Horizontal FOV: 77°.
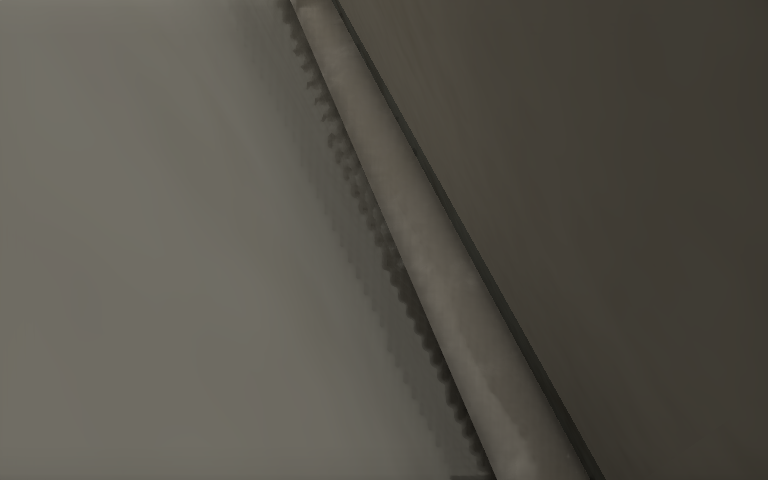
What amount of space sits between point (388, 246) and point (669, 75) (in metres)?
0.442

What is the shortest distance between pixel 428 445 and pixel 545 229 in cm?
15.1

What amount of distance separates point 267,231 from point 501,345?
62.2 centimetres

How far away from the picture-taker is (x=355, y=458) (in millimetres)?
89

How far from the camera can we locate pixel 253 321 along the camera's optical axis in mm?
71

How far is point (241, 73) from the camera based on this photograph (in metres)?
0.150

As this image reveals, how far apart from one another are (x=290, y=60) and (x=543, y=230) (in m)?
0.227

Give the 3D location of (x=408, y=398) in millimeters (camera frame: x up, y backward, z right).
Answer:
(-61, -186, 9)

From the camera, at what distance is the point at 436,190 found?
2.649 feet

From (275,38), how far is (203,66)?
23.9cm

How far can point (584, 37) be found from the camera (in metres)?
0.147

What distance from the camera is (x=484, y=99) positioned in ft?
0.929

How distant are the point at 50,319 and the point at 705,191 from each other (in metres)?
0.140

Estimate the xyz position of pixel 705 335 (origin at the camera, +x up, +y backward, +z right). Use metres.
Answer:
(-0.031, -0.156, 0.104)

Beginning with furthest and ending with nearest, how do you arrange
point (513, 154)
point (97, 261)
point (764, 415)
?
point (513, 154) > point (764, 415) > point (97, 261)

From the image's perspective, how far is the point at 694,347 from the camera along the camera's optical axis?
16.7cm

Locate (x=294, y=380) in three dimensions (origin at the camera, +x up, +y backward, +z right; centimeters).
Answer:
(-2.2, -7.7, -1.4)

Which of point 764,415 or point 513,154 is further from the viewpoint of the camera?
point 513,154

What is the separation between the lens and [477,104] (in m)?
0.304

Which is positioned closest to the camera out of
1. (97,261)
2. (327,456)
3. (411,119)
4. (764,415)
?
(97,261)

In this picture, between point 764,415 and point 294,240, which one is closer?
point 294,240

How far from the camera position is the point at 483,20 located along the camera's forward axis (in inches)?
8.89

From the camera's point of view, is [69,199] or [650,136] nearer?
[69,199]
